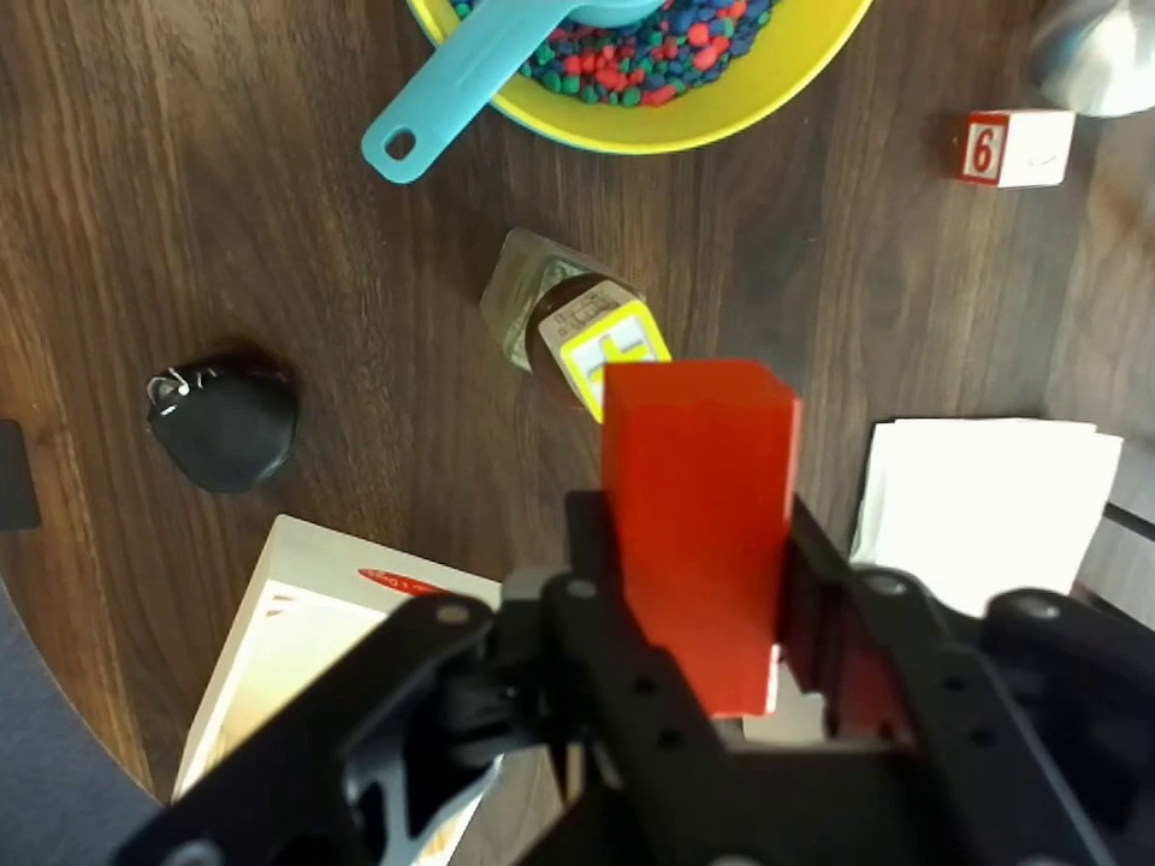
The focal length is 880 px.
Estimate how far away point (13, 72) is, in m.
0.327
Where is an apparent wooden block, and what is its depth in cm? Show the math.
Location: (1017, 148)
Edge pixels: (1017, 110), (1017, 187)
Size in the image = 187 - 110 = 77 px
Actual size ≈ 3.2 cm
Distance = focal length * actual size / size in the image = 880 * 3.2 / 77 = 36.6 cm
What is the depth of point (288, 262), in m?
0.371
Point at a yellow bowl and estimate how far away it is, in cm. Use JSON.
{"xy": [803, 37], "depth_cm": 31.2}
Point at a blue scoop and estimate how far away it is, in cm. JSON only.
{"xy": [471, 67], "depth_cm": 27.8}
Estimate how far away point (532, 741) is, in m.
0.124
